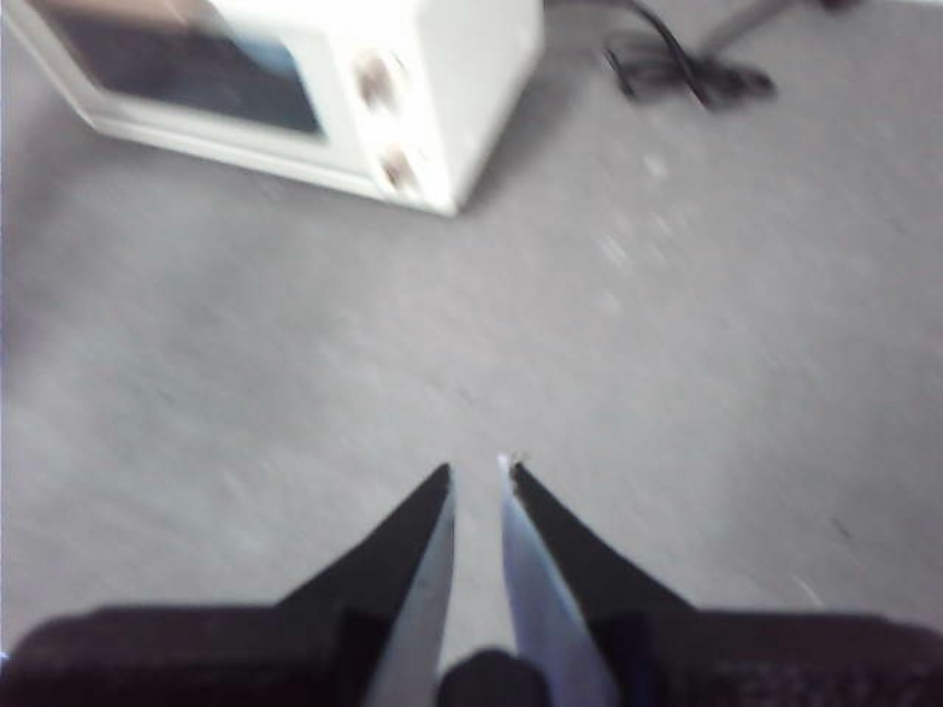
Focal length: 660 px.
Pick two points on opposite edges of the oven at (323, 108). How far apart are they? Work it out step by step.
Physical size ≈ 39.0 cm
Endpoints: (72, 108), (512, 108)
Size in pixels = 512 - 72 = 440 px
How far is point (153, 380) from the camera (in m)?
0.49
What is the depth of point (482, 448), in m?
0.45
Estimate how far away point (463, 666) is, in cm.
9.9
